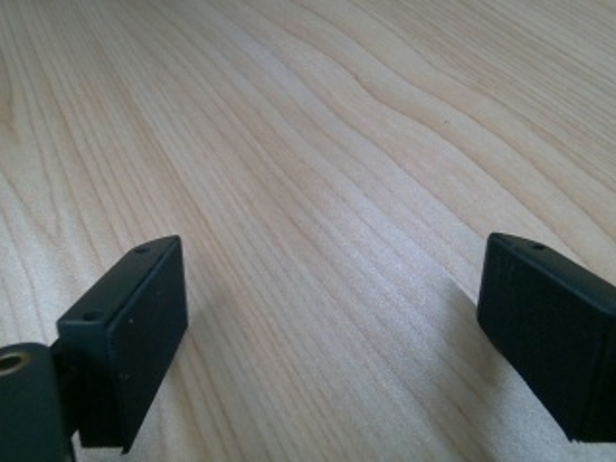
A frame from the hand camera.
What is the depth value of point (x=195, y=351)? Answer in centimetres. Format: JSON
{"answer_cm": 10.2}
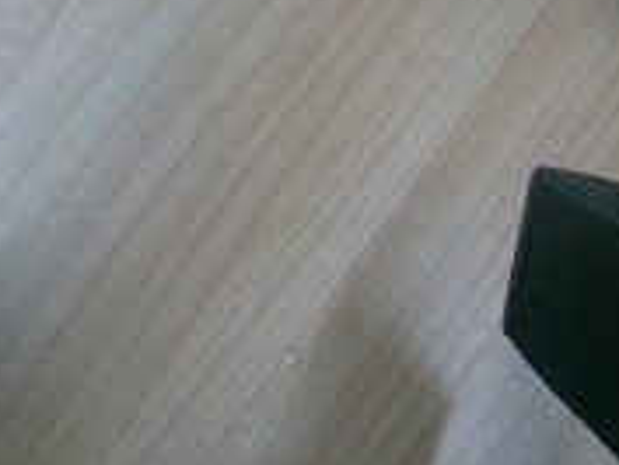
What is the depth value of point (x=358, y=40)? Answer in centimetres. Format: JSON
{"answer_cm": 13.8}
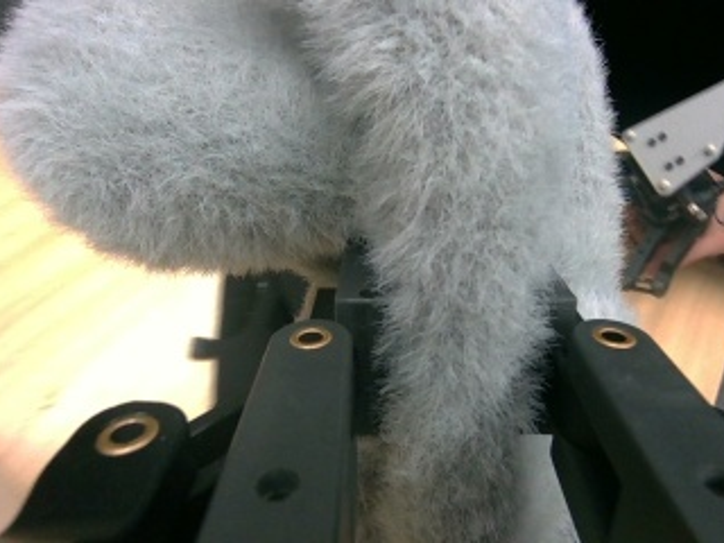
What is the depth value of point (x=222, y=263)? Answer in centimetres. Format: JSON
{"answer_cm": 10.4}
